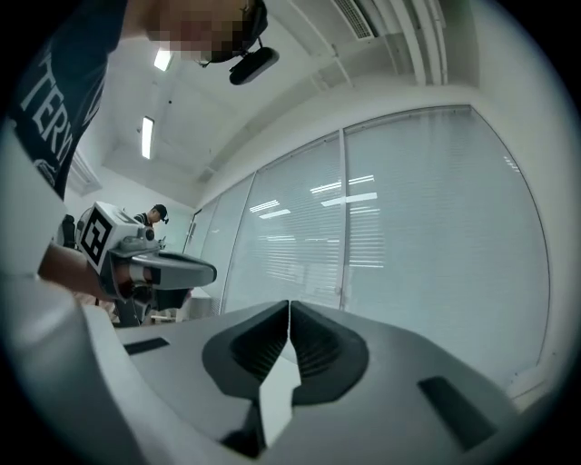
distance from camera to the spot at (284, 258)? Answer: 88.7 centimetres.
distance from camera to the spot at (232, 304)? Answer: 106.0 centimetres.
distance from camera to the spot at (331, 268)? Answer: 66.9 centimetres.
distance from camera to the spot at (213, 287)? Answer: 138.8 centimetres.
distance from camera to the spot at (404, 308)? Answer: 40.8 centimetres.
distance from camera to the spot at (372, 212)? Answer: 63.6 centimetres.
